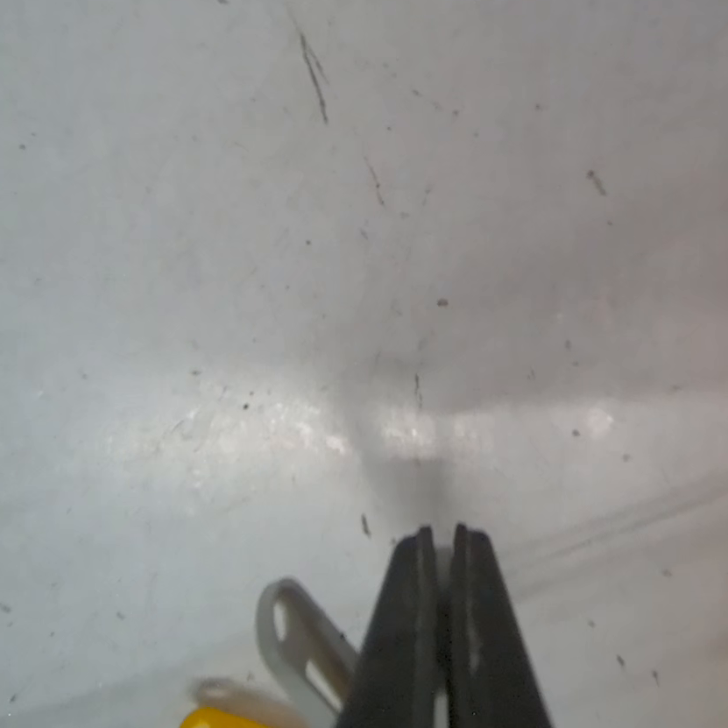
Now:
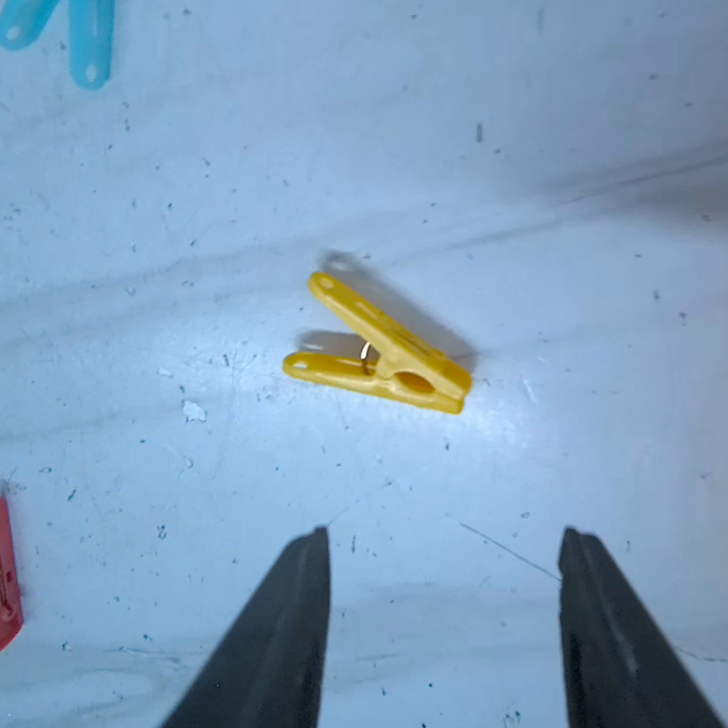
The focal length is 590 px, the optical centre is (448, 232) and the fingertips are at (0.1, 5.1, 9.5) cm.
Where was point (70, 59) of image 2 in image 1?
out of view
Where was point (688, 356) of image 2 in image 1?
[667, 715]
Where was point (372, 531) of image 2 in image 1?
out of view
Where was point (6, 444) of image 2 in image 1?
out of view
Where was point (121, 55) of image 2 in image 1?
out of view
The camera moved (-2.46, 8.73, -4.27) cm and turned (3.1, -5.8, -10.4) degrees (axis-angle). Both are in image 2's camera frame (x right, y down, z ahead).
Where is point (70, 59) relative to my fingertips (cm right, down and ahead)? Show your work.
In image 1: out of view, so can't triangulate
Estimated depth ≈ 17.5 cm
Right of the camera ≈ -11.2 cm
Down from the camera ≈ -4.8 cm
From the fingertips = (right, down, depth) − fingertips = (-11.2, -4.8, 17.5) − (0.1, 5.1, 9.5) = (-11.3, -9.9, 8.0) cm
Is that point where the fingertips would close? no
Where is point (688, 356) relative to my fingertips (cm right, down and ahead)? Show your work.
In image 1: (667, 715)
Lens distortion: small
Corrected for the turn = (667, 715) rotated by (-3.1, 5.8, 10.4) degrees = (647, 832)
Shift in y = 832 − 356 = 476 px
Pixels from centre = 832 − 232 = 600 px
Depth = (focal length × move down − pixels from centre × move ahead) / shift = (590 × 8.73 − 600 × (-4.27)) / 476 = (5150.7 − (-2562)) / 476 = 7712.7 / 476 = 16.2 cm
Right of the camera ≈ 6.6 cm
Down from the camera ≈ 3.2 cm
From the fingertips = (right, down, depth) − fingertips = (6.6, 3.2, 16.2) − (0.1, 5.1, 9.5) = (6.5, -1.9, 6.7) cm
Is that point where the fingertips would close? no
